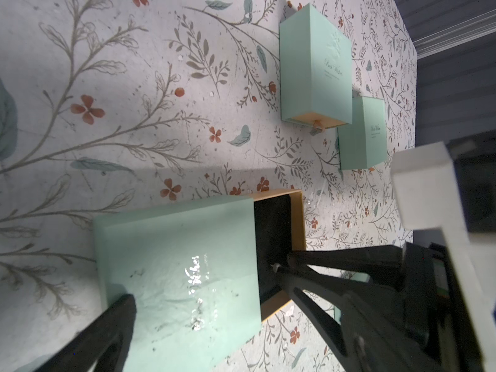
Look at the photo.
Next target the sleeve at (x=177, y=270): what gripper-frame move gets the fingertips there? Roughly is fine. 3 centimetres left, 1 centimetre up and 1 centimetre forward, relative to the hand.
